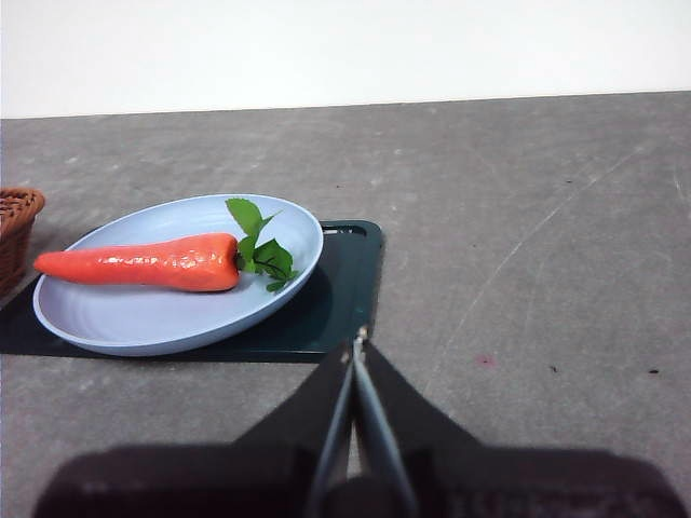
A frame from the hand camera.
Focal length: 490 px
Query: Which is nearer to us in this shot, point (384, 54) or point (477, 242)? Return JSON.
Result: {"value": "point (477, 242)"}
Query: Of point (269, 94) and point (66, 451), which is a longer way from the camera? Return JSON.
Result: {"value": "point (269, 94)"}
Query: Depth check: is point (574, 371) in front of point (658, 439) from the camera's point of view? Return JSON.
Result: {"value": false}
Query: Point (658, 439) to point (477, 242), how far? In centimeters, please. Return JSON.
Result: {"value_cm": 19.6}
Query: What's the z-distance of point (620, 377) from the camera? In centimeters, please. Return JSON.
Result: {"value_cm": 27.0}
Query: need distance point (384, 54) to point (620, 377)
In centimeters, please. Return JSON.
Result: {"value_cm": 56.9}
